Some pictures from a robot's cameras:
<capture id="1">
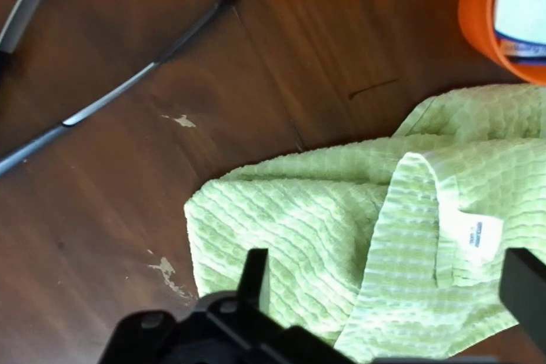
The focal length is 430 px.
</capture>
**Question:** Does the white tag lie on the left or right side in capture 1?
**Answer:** Right.

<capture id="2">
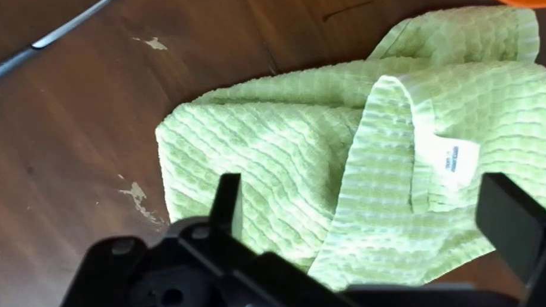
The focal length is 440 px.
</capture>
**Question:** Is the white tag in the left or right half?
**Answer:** Right.

